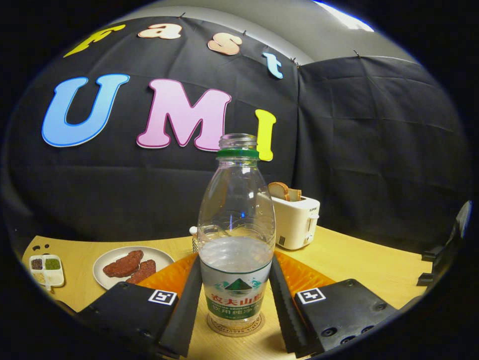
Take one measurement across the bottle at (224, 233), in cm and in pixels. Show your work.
True span ≈ 5.7 cm
Endpoints: (196, 231), (274, 238)
Span in pixels = √((274 - 196)² + (238 - 231)²) = 78 px
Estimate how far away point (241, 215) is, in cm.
10.4
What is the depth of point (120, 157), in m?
0.394
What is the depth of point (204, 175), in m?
0.599
